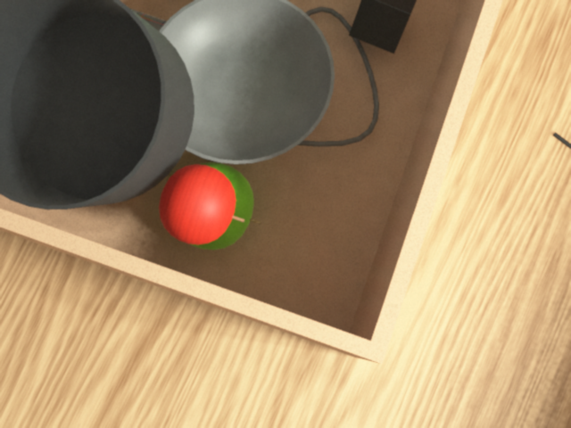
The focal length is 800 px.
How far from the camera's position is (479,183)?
30.57 inches

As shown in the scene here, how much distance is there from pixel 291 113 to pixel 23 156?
0.776 ft

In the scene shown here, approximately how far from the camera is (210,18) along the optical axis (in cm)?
73.2

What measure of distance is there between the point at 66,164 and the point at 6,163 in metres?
0.052

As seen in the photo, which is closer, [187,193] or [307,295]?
[187,193]

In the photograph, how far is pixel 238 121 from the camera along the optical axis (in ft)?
2.372

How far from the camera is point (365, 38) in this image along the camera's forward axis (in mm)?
765

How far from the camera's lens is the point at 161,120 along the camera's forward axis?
58.0 cm

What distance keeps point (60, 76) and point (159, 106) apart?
0.091m

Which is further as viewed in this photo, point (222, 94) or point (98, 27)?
point (222, 94)

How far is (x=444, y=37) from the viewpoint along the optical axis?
796 millimetres

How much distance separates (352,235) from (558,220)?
0.199 meters

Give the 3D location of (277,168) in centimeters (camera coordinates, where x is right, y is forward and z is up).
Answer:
(-0.7, 77.5, 4.4)

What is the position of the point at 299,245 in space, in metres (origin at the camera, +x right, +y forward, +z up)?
(0.013, 0.764, -0.030)

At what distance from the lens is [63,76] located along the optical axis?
0.684 metres

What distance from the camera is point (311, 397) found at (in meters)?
0.745

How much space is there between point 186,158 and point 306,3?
0.197 metres

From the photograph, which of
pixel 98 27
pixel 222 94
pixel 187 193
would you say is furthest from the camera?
pixel 222 94

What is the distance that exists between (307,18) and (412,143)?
162 mm

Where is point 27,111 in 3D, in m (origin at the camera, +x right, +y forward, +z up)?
(-0.222, 0.690, 0.088)

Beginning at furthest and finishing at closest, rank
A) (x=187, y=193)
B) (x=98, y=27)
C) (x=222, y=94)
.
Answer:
(x=222, y=94)
(x=98, y=27)
(x=187, y=193)

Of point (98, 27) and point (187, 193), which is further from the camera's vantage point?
point (98, 27)

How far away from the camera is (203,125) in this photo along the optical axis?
72.0 cm
